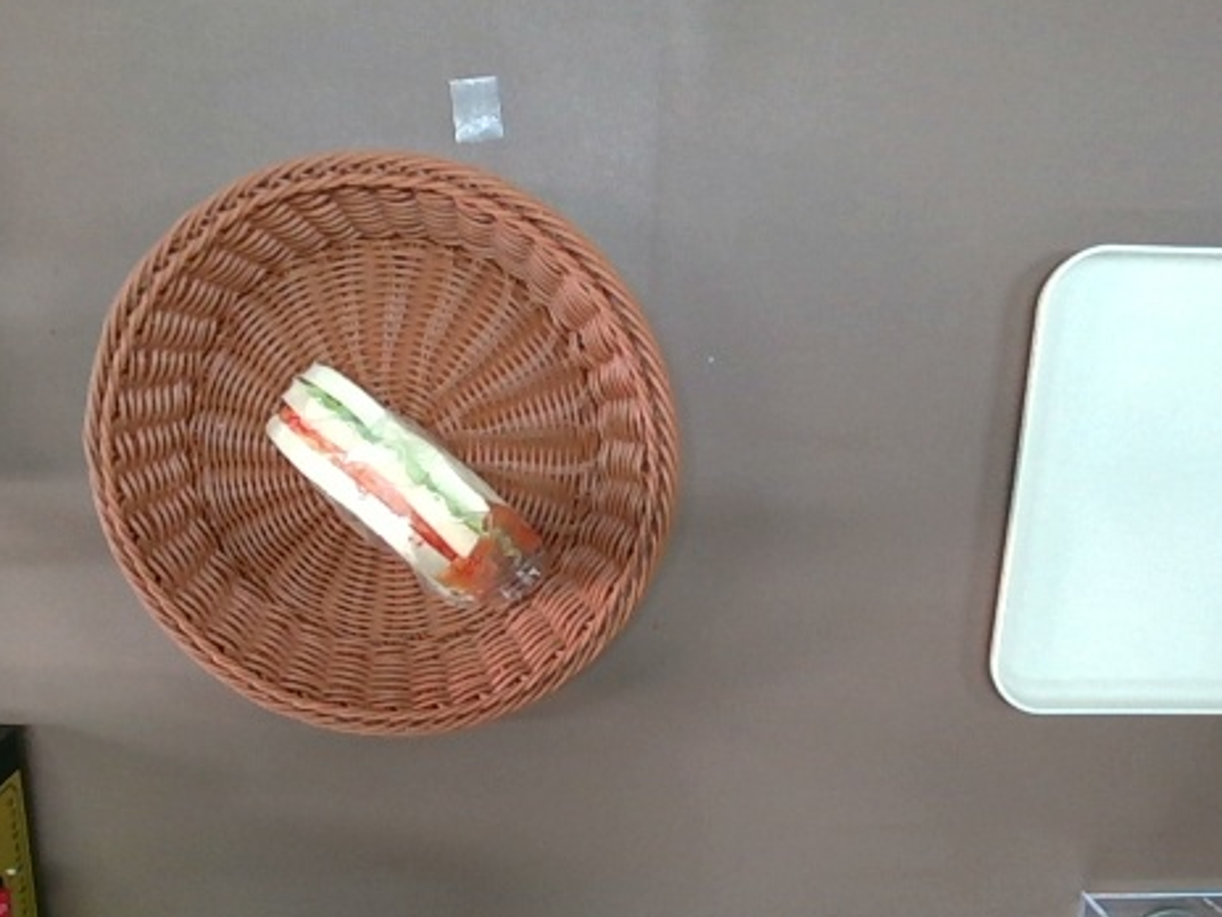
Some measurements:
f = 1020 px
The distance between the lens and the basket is 53.8 cm.
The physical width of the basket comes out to 29.3 cm.
